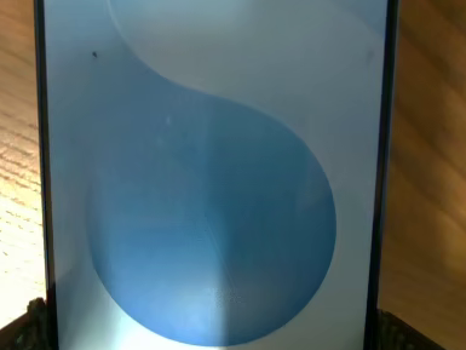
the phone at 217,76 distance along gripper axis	0.8 centimeters
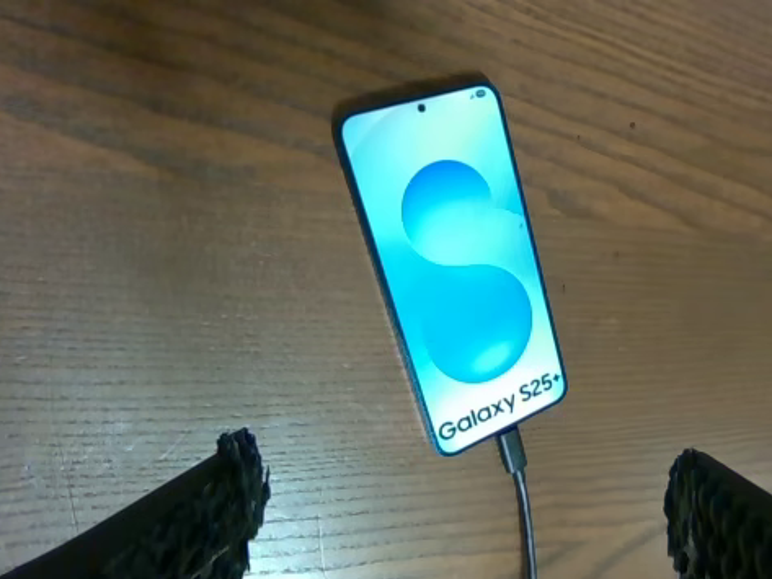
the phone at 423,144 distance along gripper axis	15.4 centimeters
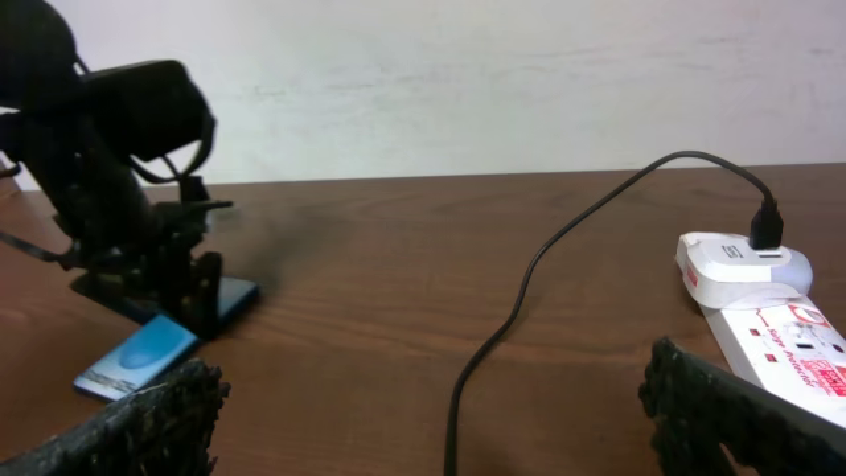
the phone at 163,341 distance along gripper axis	22.5 centimeters
